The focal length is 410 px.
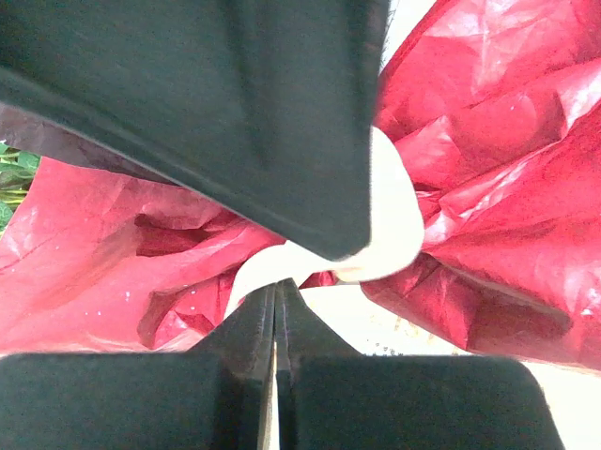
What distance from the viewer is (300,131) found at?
80mm

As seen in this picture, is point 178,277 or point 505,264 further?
point 178,277

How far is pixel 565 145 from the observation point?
4.08 inches

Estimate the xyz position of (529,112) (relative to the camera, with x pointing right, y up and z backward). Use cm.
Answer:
(5.9, 2.9, -10.7)

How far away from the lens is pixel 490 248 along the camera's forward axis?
10.1 centimetres

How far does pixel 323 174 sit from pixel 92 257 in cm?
15.6

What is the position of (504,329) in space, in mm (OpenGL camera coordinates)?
(53, -27, -106)

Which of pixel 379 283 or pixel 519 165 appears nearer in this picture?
pixel 519 165

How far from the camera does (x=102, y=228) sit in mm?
209

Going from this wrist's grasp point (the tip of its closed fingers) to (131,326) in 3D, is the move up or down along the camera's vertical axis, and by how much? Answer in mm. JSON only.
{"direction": "down", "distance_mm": 21}

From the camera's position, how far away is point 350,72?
0.078 m

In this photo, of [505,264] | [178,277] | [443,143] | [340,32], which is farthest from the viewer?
[178,277]

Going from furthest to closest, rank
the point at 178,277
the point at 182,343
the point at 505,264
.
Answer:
the point at 182,343, the point at 178,277, the point at 505,264

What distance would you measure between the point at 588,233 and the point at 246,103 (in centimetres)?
7.9

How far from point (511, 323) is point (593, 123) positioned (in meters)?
0.054

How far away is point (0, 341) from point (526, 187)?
0.233 metres

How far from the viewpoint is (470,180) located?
0.370 feet

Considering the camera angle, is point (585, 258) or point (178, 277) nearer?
point (585, 258)

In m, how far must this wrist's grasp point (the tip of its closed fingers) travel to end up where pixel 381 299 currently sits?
0.040

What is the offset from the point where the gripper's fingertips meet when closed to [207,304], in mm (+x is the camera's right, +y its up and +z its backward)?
(-32, -13, -21)

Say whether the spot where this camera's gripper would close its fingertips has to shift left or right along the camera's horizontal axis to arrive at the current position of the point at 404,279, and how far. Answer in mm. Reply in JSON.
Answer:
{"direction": "right", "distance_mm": 40}

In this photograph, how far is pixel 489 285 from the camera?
102mm

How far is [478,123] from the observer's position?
0.116m

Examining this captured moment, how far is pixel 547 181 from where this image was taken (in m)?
0.102

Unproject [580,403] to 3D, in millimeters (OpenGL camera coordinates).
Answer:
(100, -64, -146)

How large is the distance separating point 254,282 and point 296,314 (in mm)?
37
